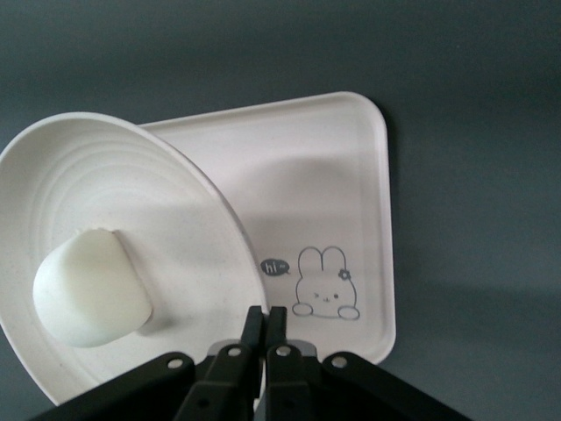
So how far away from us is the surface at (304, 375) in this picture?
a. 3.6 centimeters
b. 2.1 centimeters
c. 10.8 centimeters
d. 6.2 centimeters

c

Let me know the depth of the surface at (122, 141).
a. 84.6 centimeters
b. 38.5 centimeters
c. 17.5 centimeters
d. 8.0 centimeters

c

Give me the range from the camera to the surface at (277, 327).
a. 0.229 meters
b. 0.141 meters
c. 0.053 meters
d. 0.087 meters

b

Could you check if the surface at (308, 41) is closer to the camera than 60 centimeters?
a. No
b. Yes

b

